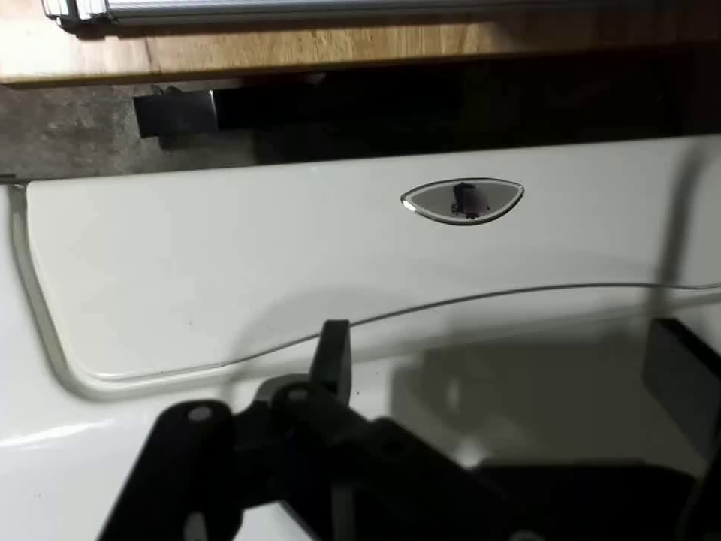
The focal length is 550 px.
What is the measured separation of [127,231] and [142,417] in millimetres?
126

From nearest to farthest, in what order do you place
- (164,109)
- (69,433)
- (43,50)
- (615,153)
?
1. (69,433)
2. (43,50)
3. (615,153)
4. (164,109)

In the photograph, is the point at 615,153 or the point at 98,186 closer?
the point at 98,186

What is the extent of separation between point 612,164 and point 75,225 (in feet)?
1.38

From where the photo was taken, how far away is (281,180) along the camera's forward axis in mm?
417

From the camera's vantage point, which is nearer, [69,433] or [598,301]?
[69,433]

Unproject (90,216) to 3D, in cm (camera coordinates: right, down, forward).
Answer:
(-18.1, -3.7, 38.5)

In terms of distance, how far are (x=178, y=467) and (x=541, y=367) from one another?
0.36 meters

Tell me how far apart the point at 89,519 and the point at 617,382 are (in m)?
0.37

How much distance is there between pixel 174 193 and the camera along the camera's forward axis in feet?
1.31

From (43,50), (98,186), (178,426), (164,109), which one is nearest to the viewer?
(178,426)

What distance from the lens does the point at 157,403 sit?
35.1cm

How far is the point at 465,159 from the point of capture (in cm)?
44.7

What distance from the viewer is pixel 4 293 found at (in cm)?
35.7

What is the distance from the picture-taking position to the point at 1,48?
0.42 m

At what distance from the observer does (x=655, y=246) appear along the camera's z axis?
452mm

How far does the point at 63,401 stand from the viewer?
0.34 metres

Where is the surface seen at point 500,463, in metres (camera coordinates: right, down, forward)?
(0.100, 0.138, 0.387)

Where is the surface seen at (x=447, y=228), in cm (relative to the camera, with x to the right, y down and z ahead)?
(6.8, -3.3, 42.5)

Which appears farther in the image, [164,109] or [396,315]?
[164,109]

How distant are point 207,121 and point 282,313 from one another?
814mm

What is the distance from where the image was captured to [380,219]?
419 millimetres

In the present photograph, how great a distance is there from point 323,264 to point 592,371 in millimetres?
221
